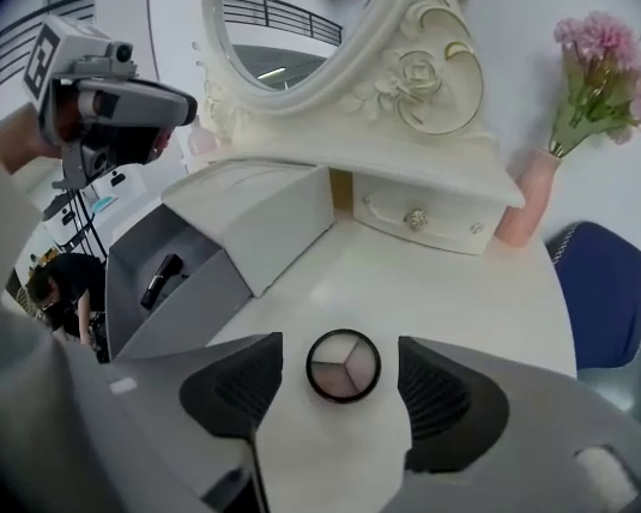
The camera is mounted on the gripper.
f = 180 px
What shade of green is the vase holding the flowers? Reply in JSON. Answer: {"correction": "The vase is not green", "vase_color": "pink"}
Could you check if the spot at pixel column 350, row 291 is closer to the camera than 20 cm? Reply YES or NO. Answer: YES
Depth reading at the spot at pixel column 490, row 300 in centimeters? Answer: 13.0 cm
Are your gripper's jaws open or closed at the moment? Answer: Your gripper's jaws are open.
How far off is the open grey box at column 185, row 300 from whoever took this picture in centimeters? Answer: 12.7 cm
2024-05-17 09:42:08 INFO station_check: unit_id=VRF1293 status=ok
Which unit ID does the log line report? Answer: The log line reports unit ID VRF1293.
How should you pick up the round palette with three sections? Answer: Grip gently by its outer rim.
